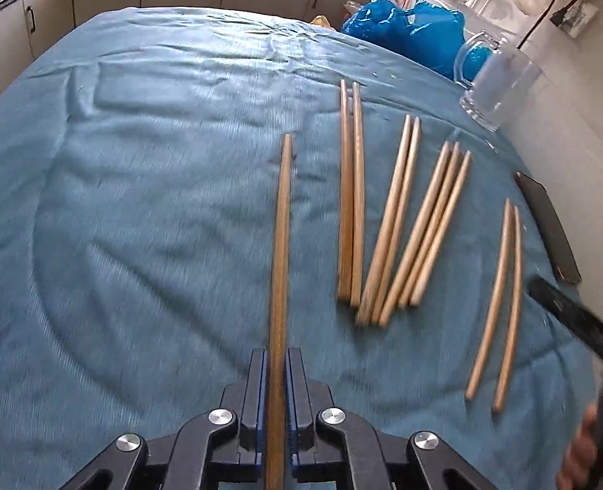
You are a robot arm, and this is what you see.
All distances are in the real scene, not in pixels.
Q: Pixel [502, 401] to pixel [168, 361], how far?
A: 20.8 centimetres.
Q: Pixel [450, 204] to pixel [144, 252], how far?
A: 22.4 centimetres.
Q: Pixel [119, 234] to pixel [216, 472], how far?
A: 12.3 centimetres.
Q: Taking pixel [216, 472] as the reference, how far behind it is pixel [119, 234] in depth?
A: 7.8 centimetres.
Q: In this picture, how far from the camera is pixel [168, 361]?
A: 11.2 centimetres.
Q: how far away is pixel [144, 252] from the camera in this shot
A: 13.3 centimetres.
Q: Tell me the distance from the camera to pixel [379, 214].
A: 19.5 centimetres.
